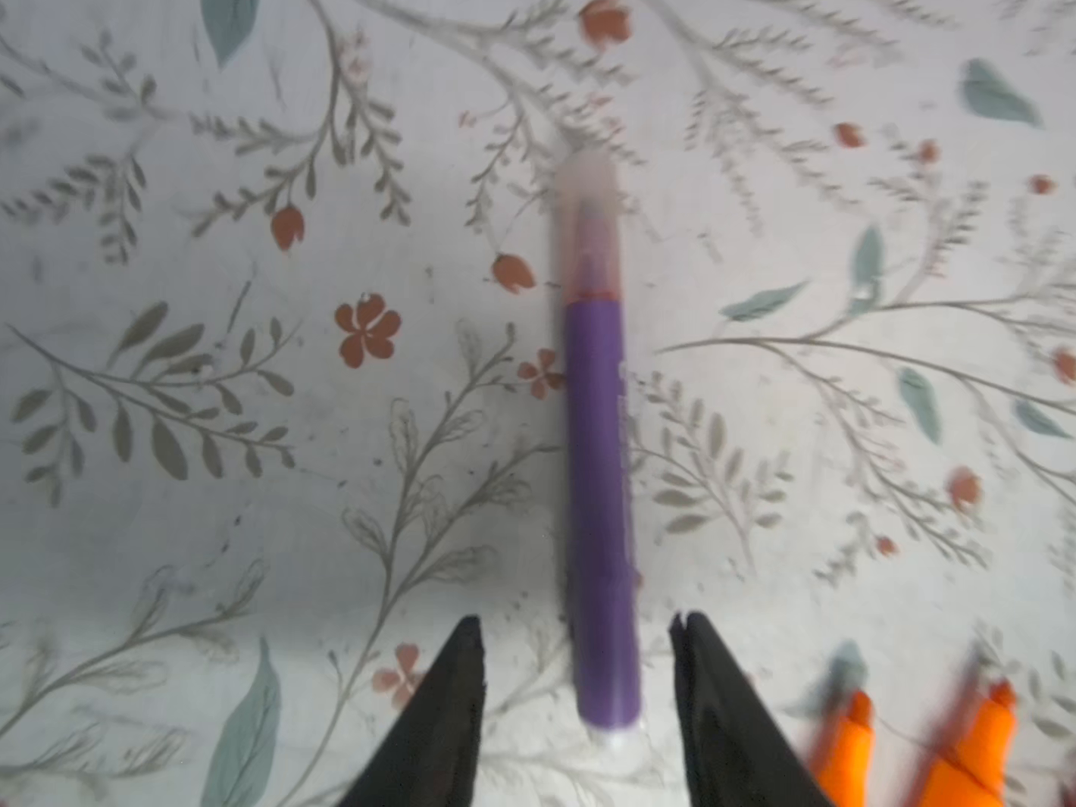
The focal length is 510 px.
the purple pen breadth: 1.4cm
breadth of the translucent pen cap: 1.6cm
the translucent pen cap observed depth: 13.9cm
